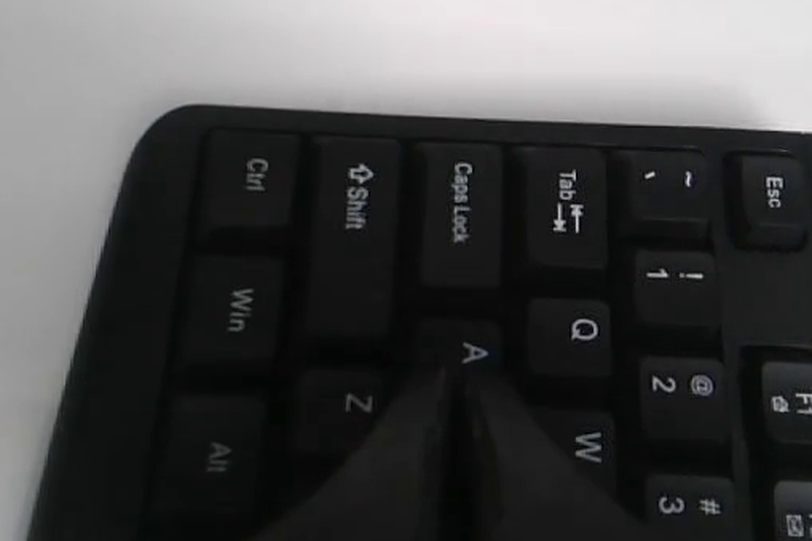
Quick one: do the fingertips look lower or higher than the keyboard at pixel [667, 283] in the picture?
Lower.
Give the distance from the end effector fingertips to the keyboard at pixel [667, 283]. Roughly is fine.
0.05 metres.
